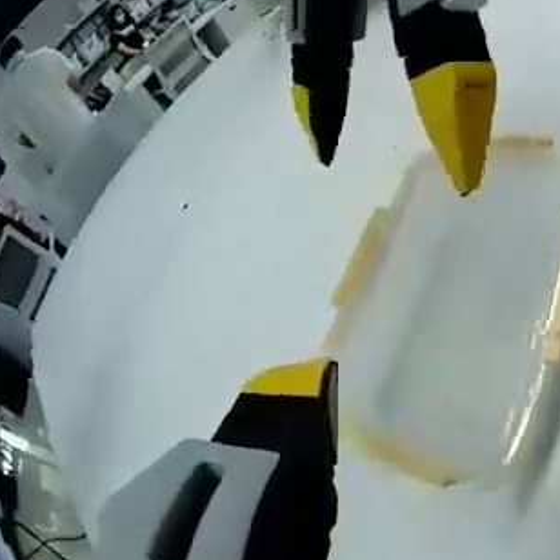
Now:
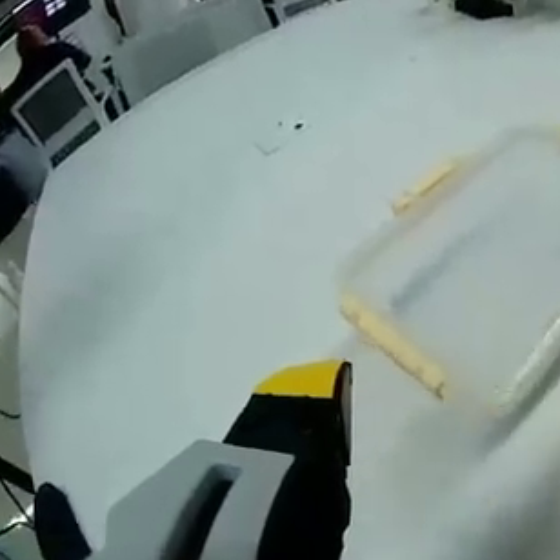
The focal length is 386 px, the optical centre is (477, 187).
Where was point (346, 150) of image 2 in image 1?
[219, 211]
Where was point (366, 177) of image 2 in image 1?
[233, 228]
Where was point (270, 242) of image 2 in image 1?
[185, 308]
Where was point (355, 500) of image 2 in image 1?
hidden
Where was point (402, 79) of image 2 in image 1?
[252, 128]
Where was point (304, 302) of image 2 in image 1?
[213, 342]
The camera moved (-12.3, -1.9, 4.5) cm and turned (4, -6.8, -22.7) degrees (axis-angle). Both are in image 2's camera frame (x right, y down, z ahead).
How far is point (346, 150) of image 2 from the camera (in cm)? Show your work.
In image 1: (219, 211)
Lens distortion: too large to triangulate
Estimated depth ≈ 38.1 cm
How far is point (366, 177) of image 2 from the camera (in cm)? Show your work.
In image 1: (233, 228)
Lens distortion: too large to triangulate
Estimated depth ≈ 34.4 cm
